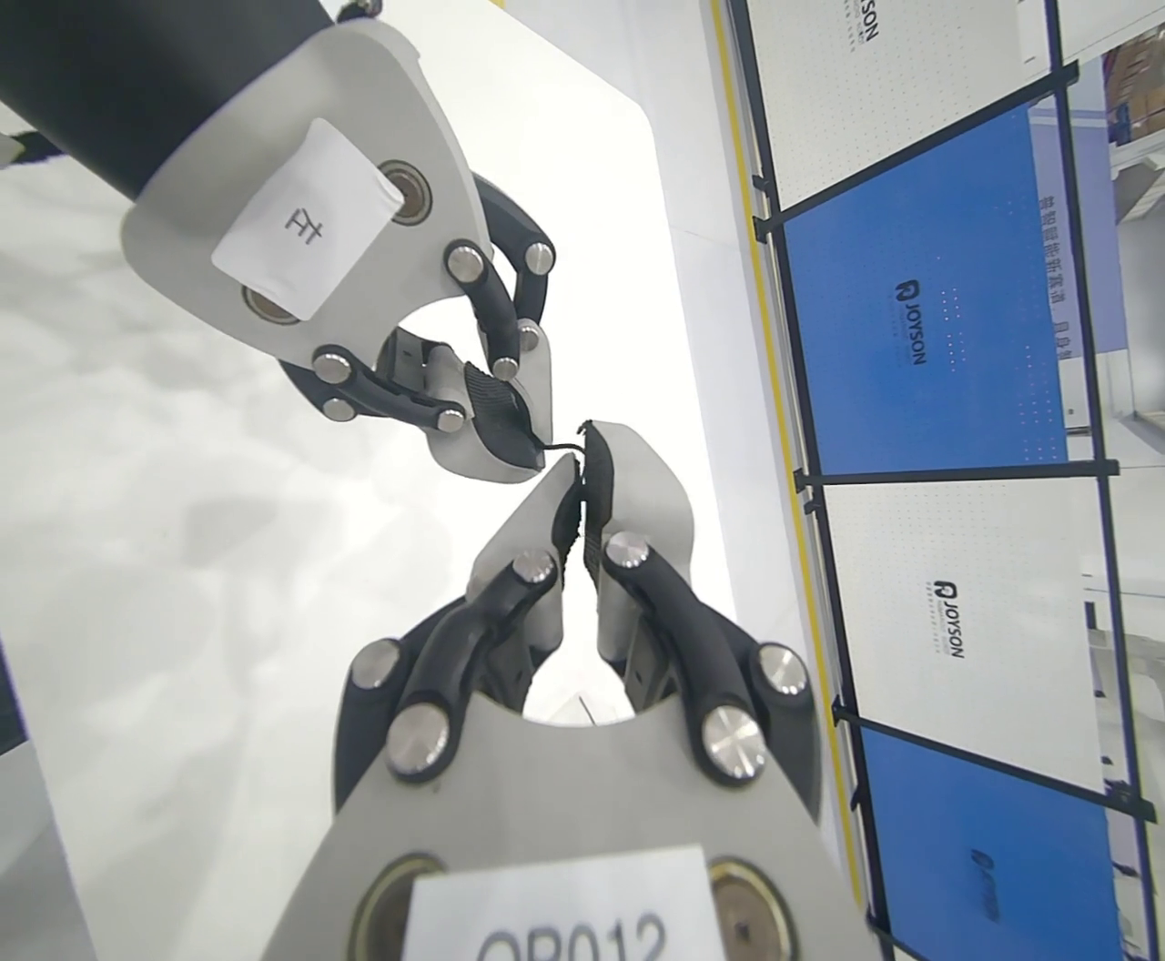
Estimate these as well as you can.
Prompt: Can you estimate how long the white label @ (297, 238) is? Roughly is fine.
Response: Maybe 38 mm.

Prompt: Give me the depth of the white label @ (297, 238). Roughly is fine.
Response: Its depth is about 87 mm.

